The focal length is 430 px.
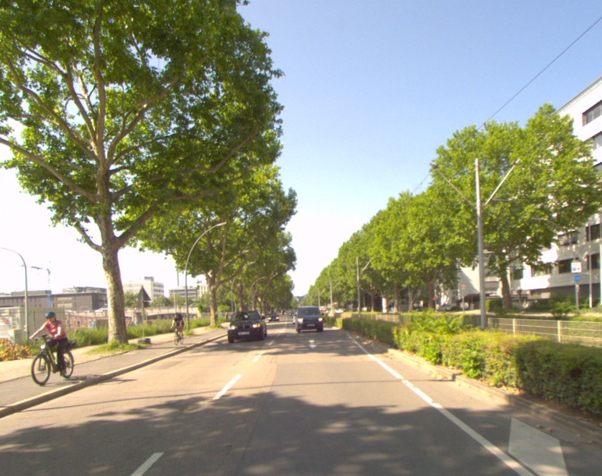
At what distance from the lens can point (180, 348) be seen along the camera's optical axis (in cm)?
2046

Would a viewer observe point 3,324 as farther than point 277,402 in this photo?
Yes

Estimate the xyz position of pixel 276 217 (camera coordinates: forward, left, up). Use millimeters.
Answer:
(44696, 2546, 1810)

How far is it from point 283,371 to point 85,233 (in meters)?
14.6

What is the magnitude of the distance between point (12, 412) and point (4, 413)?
125 millimetres

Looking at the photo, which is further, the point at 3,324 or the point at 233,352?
the point at 3,324

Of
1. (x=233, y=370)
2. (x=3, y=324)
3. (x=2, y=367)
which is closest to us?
(x=233, y=370)

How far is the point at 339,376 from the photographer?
10.1 metres

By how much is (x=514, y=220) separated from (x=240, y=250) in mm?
26950

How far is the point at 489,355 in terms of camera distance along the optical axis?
25.4 ft

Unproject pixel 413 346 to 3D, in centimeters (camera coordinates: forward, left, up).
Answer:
(1294, -350, -338)

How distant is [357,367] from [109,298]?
504 inches

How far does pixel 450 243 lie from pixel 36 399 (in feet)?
145

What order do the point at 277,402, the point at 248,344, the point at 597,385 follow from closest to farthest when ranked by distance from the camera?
the point at 597,385 → the point at 277,402 → the point at 248,344

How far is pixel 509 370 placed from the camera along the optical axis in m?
6.82

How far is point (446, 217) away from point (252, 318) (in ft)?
77.7

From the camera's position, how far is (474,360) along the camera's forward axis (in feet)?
26.1

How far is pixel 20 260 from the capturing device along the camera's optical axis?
1944 cm

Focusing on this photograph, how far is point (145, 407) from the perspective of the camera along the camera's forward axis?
25.5 feet

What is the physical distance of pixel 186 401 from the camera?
8.11m

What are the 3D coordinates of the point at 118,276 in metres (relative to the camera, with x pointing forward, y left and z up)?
(19.47, 8.31, -1.79)

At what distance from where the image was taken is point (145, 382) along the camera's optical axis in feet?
35.8

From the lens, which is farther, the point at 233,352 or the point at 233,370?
the point at 233,352
